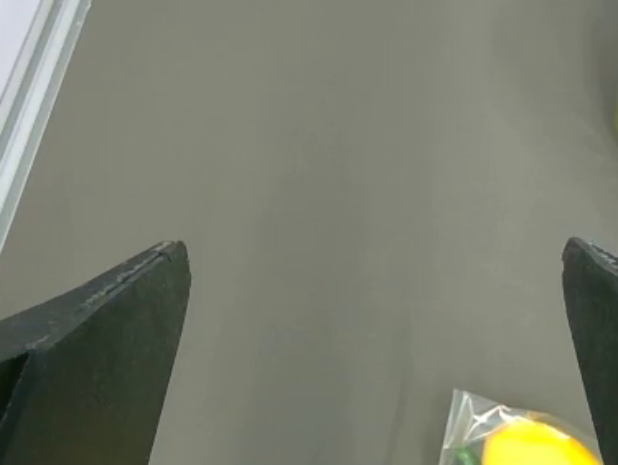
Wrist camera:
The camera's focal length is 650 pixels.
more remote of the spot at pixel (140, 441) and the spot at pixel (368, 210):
spot at pixel (368, 210)
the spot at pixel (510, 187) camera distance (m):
0.460
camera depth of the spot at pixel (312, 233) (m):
0.451
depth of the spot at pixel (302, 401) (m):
0.412
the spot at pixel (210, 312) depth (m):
0.434
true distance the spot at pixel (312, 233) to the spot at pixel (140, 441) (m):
0.328
